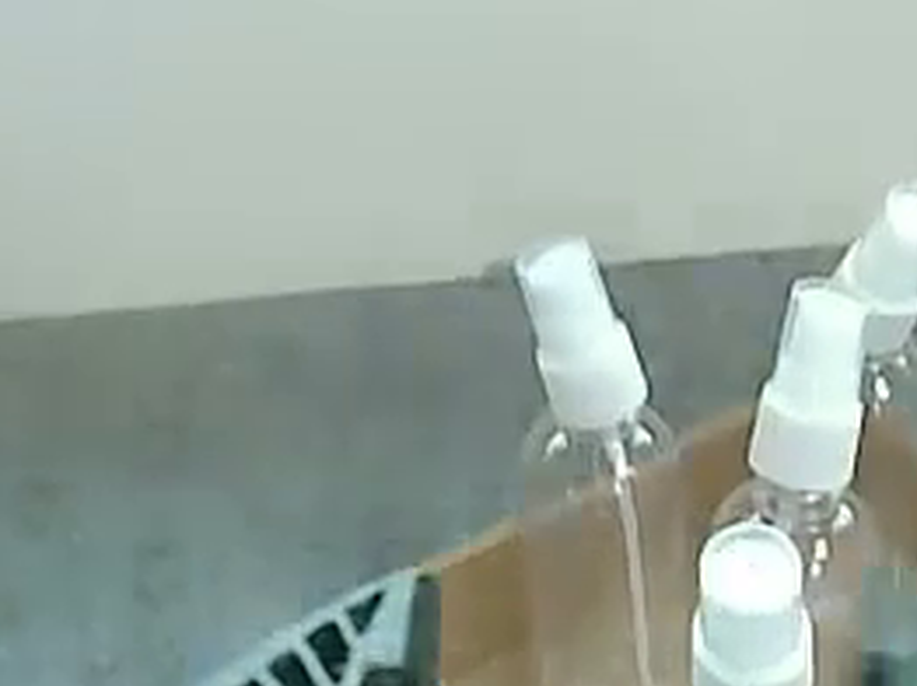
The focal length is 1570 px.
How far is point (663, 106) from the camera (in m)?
0.551
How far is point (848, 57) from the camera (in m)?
0.544
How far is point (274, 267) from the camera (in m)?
0.580
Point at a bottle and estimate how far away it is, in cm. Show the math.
Position in the image: (600, 474)
Opposite edges: (518, 490), (675, 474)
Size in the image = sqrt((675 - 518)^2 + (490 - 474)^2) = 158 px
True size: about 3.9 cm
Distance = focal length * true size / size in the image = 1570 * 3.9 / 158 = 38.8 cm
